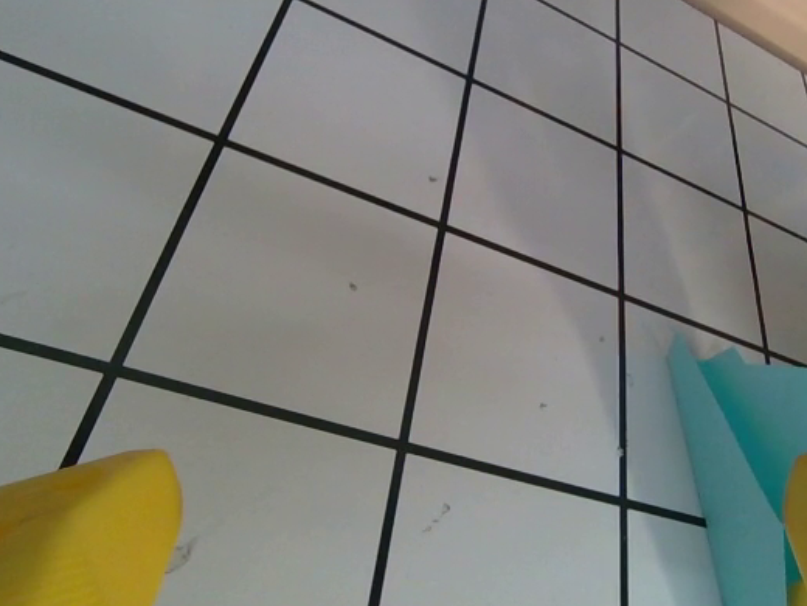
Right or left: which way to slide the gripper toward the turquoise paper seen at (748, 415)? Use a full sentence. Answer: Relative to the gripper, the turquoise paper seen at (748, 415) is on the right.
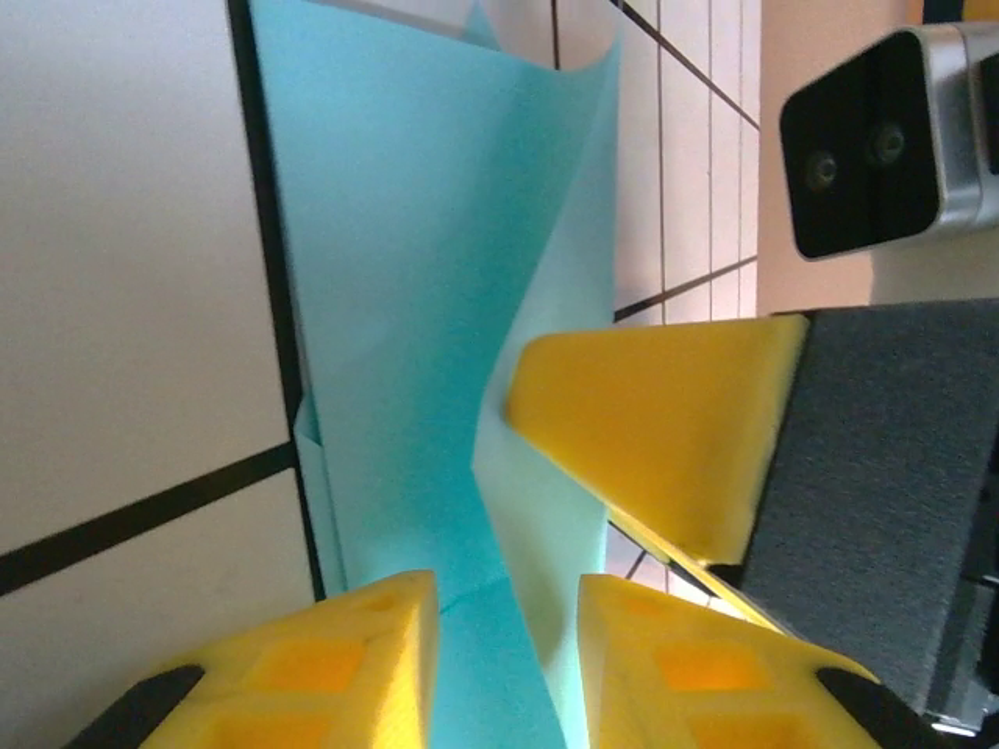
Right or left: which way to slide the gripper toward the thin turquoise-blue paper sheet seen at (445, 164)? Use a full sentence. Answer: Relative to the gripper, the thin turquoise-blue paper sheet seen at (445, 164) is on the left.
